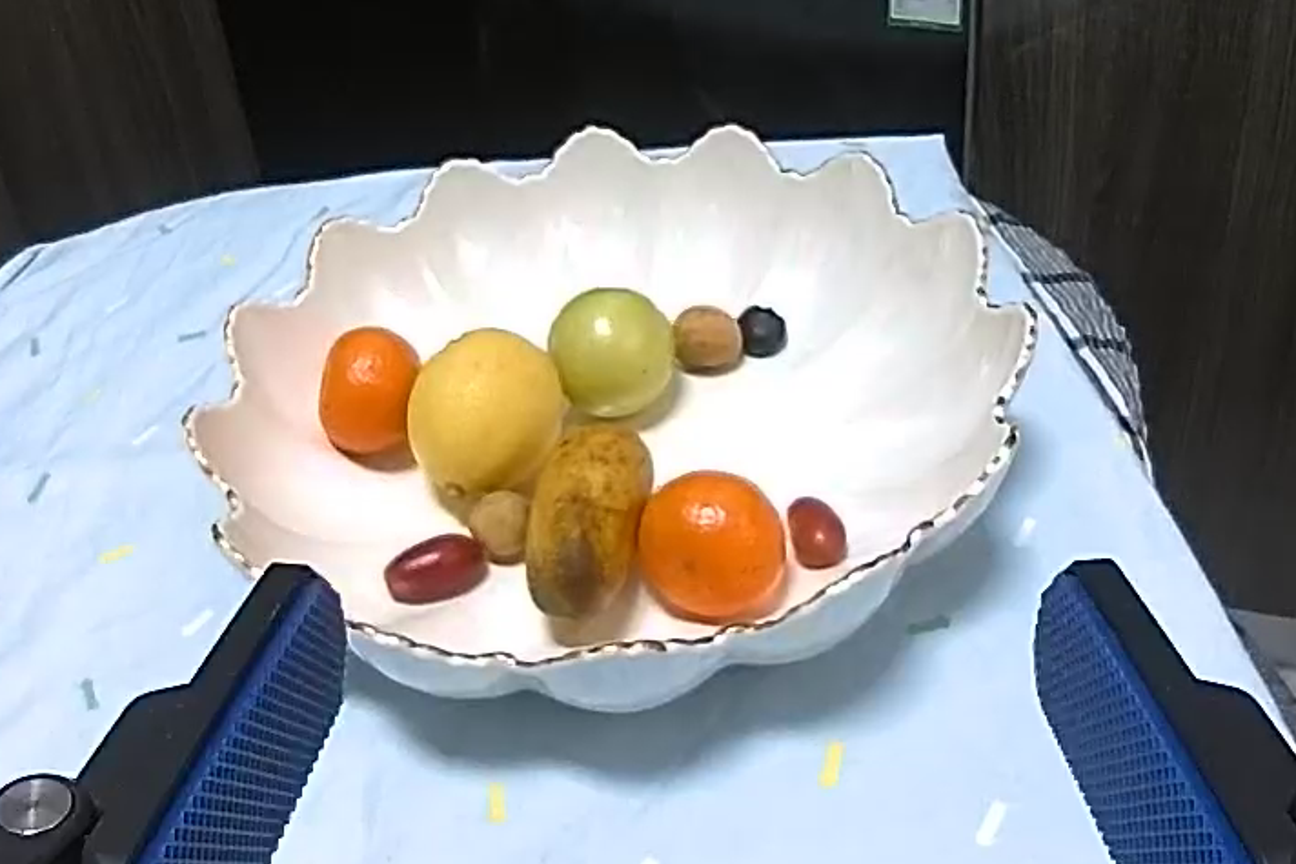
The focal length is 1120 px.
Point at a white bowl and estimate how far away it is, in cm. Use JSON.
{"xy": [878, 413], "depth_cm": 40.0}
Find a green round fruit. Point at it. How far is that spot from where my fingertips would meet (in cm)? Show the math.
Where the fingertips would meet: at (698, 583), depth ≈ 12.9 cm
Green round fruit: at (605, 339), depth ≈ 39.9 cm
Ahead = object depth - fingertip depth = 39.9 - 12.9 = 27.0 cm
Right of the fingertips ≈ -3.1 cm
Down from the fingertips ≈ -1.4 cm
Straight-line distance = √(ahead² + right² + down²) = √(27.0² + (-3.1)² + (-1.4)²) = 27.2 cm
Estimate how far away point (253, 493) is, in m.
0.341
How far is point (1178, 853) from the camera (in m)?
0.076
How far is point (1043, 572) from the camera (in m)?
0.341
